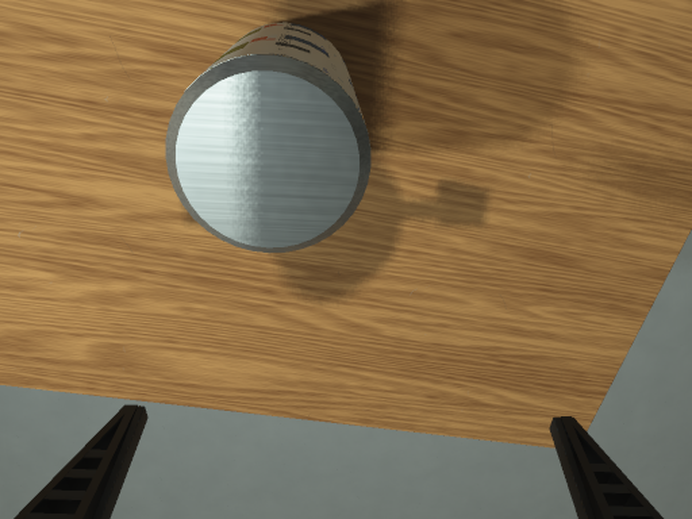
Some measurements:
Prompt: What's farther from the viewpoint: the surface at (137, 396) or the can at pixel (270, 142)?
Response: the surface at (137, 396)

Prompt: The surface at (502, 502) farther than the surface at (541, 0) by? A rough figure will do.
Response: 53in

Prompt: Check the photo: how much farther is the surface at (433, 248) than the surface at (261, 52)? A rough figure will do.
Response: 6in

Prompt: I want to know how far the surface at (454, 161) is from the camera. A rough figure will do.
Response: 12in

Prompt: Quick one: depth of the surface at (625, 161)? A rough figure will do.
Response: 12in

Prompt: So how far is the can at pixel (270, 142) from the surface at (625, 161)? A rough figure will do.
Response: 9in

